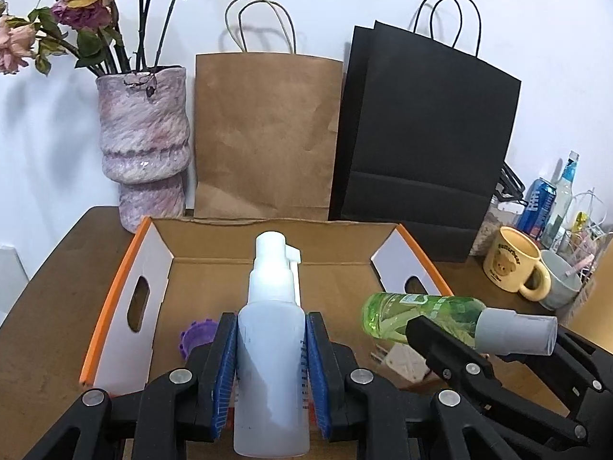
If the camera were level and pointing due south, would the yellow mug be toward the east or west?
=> west
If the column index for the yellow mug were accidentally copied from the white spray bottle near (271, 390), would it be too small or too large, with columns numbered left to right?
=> too small
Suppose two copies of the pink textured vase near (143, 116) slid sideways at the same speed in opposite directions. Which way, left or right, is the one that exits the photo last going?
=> right
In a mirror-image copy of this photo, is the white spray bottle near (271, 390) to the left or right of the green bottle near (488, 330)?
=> right
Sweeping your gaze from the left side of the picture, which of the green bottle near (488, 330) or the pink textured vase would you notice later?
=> the green bottle
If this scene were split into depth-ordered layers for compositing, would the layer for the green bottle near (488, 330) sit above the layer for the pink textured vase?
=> yes
